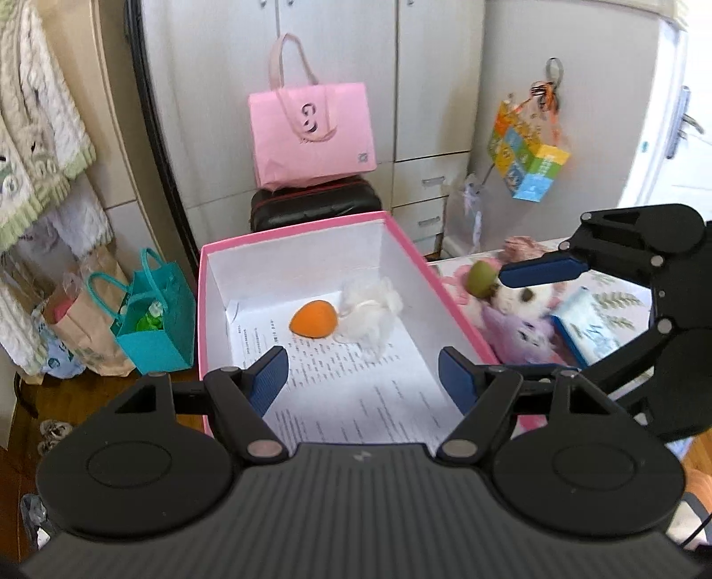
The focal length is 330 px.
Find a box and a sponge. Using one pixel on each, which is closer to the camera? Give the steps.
Box: pixel (458, 321), depth ≈ 26.0 cm
Sponge: pixel (312, 317), depth ≈ 35.1 cm
Depths: 26.0 < 35.1
Closer to the camera: box
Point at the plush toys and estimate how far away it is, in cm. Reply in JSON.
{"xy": [518, 311], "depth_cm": 34.2}
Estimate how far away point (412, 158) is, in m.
1.121
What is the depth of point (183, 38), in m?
0.590
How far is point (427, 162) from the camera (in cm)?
115.9
